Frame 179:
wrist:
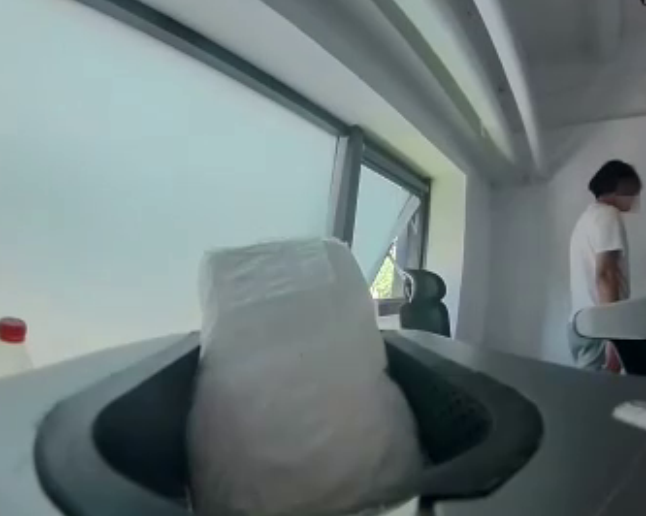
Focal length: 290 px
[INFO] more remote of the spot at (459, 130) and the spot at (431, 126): the spot at (459, 130)
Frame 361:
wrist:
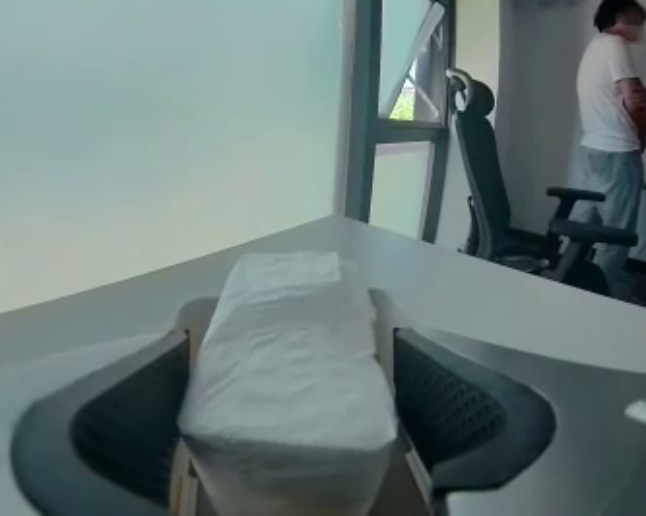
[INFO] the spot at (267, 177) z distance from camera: 807 mm
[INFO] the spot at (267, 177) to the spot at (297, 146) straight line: 151 mm
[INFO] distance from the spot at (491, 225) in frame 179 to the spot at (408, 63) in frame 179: 1984 mm
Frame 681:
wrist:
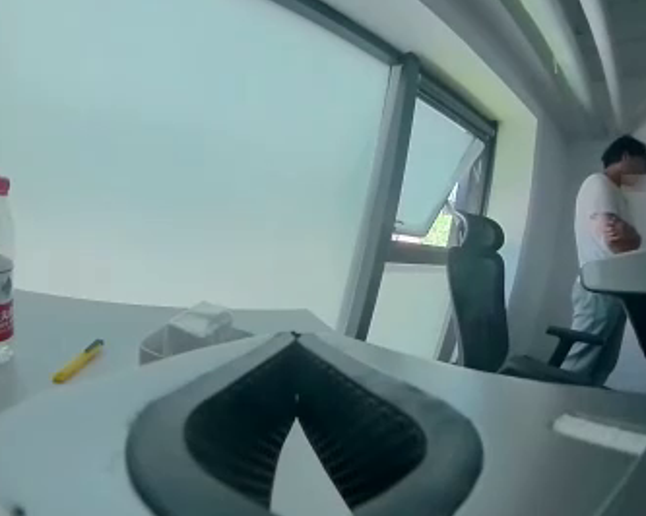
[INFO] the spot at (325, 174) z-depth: 1107 mm
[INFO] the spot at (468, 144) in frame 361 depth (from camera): 812 mm
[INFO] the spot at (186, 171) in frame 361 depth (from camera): 614 mm
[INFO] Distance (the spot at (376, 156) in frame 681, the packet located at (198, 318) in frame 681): 1090 mm
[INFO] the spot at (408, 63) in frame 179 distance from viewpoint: 1091 mm
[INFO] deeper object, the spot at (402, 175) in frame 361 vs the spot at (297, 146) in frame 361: the spot at (402, 175) in frame 361
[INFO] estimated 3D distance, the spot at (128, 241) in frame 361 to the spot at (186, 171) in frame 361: 208 mm
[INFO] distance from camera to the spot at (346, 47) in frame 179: 849 mm
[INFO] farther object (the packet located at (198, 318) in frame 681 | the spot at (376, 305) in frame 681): the spot at (376, 305) in frame 681
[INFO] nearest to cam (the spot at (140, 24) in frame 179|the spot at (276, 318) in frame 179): the spot at (276, 318) in frame 179
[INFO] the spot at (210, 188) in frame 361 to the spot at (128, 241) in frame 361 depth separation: 112 mm
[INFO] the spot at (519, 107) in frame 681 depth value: 1326 mm
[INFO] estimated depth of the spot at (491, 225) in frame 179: 2567 mm
